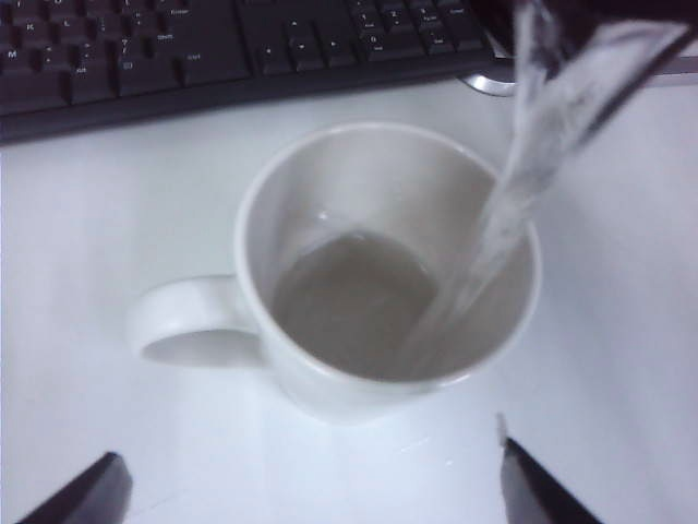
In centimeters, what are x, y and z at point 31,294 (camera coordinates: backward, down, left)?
(-23.5, 1.5, 15.5)

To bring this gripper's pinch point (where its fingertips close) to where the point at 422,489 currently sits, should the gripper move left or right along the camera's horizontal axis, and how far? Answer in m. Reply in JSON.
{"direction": "right", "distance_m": 0.038}

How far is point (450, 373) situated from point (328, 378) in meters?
0.030

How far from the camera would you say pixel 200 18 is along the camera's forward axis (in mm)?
287

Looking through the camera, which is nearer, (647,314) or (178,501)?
(178,501)

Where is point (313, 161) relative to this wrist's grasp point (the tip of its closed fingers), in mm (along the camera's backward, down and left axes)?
(-57, -69, 4)

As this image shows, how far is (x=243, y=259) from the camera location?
5.01 inches

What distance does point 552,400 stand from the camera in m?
0.248

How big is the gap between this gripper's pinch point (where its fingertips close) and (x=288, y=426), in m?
0.138

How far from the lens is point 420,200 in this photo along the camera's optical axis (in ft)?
0.564

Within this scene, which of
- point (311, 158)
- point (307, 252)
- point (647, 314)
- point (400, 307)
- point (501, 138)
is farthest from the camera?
point (501, 138)

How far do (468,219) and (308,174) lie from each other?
54 mm

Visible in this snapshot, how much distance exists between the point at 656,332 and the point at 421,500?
0.521ft

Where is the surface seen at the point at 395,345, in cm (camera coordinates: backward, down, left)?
(-23.0, 3.8, -1.7)

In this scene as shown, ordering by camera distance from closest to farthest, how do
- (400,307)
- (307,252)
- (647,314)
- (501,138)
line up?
(307,252)
(400,307)
(647,314)
(501,138)

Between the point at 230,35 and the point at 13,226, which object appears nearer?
the point at 13,226

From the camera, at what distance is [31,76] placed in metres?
0.257

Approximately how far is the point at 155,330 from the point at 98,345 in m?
0.108

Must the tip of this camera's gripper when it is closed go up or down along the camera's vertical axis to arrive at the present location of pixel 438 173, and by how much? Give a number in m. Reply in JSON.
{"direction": "up", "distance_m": 0.067}

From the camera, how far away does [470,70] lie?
311mm

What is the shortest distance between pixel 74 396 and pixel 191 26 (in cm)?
20.6

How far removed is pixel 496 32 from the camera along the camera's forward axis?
333mm

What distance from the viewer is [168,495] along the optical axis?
20.9cm

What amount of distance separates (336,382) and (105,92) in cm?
22.3

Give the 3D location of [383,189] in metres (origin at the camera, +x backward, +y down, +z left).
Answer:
(-0.174, -0.026, -0.009)

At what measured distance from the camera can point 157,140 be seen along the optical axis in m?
0.279

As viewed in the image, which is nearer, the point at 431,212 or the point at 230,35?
the point at 431,212
